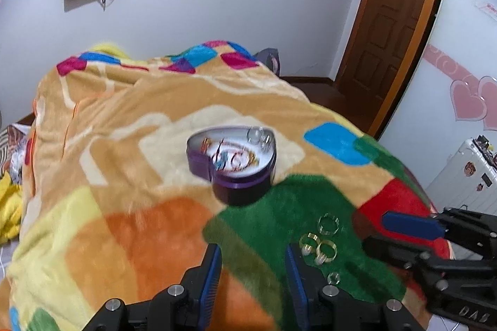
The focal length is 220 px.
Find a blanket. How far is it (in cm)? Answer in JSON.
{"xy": [131, 180], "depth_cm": 20.9}
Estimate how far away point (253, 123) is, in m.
0.299
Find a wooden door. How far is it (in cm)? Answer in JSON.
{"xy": [383, 40], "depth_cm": 121.3}
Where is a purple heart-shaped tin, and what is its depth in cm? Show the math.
Position in the image: (231, 164)
Opposite edges: (188, 166), (275, 166)
Apparent span = 275 - 188 = 87 px
Real span: about 9.2 cm
Depth = focal length * real span / apparent span = 220 * 9.2 / 87 = 23.3 cm
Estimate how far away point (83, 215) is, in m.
0.141
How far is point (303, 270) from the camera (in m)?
0.097
